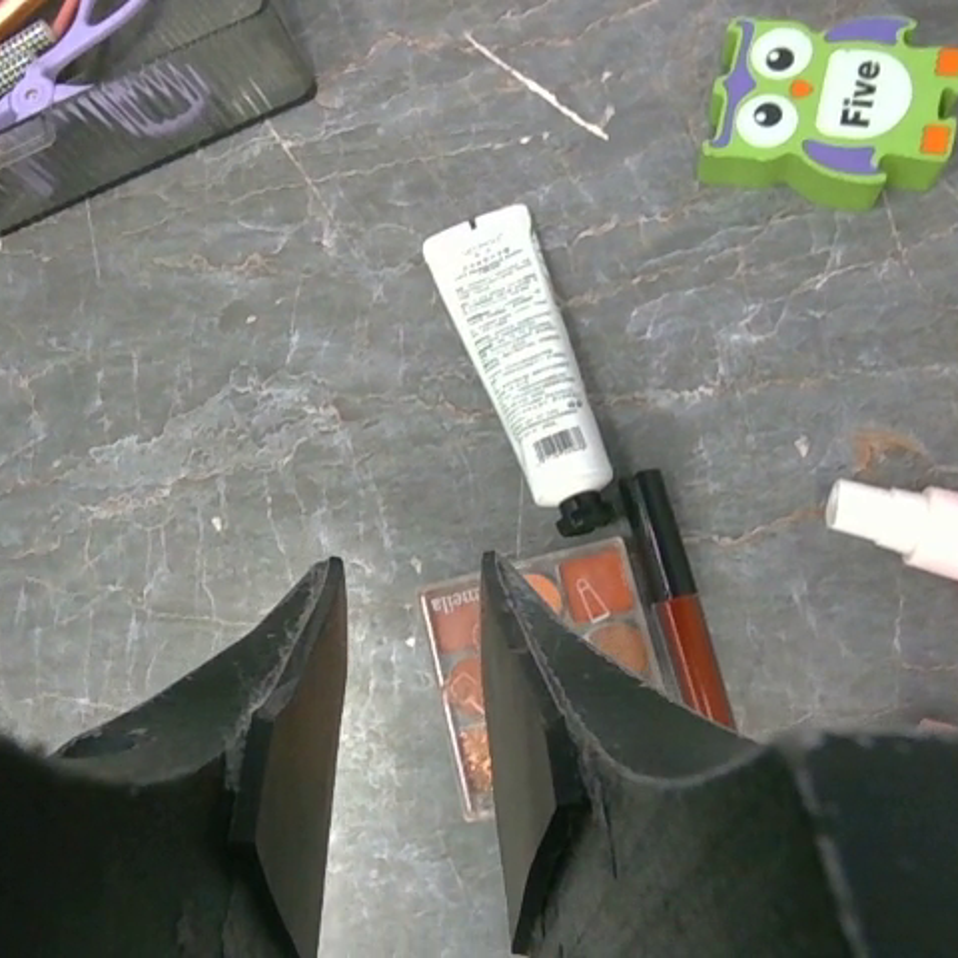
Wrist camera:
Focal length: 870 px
Q: With a gradient filter shading the upper part of the frame, which of the orange palette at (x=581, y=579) or the white tube receives heavier shading?
A: The white tube
Q: Reading the picture as a north-up map, is the white tube further south than the orange palette?
A: No
